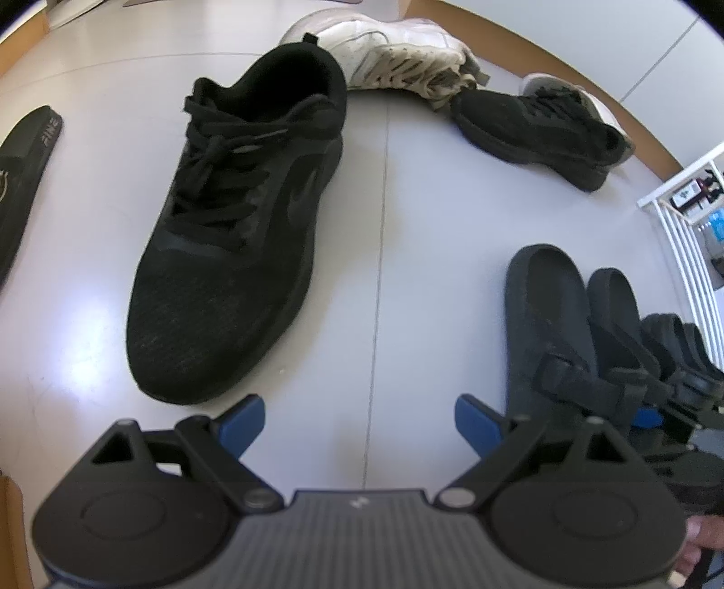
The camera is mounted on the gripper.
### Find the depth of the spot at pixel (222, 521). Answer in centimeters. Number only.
4.9

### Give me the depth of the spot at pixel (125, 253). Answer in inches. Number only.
9.0

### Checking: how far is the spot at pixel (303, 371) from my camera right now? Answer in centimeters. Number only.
23.8

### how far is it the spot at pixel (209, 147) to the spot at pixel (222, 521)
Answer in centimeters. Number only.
17.5

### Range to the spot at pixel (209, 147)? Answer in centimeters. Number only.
15.2

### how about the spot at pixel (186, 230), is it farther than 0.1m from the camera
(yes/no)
Yes.

